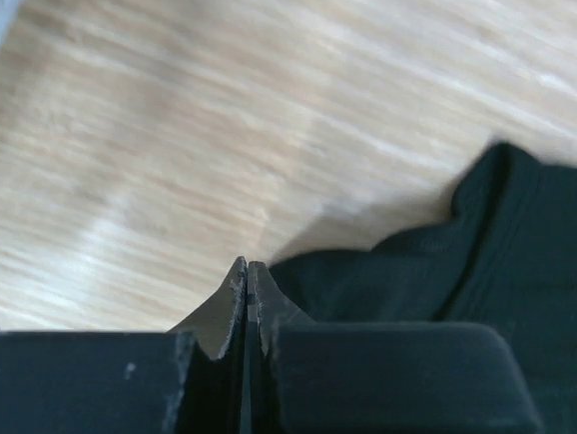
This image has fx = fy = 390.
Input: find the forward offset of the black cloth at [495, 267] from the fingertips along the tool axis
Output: 1.7cm
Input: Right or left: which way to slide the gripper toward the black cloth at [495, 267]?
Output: right
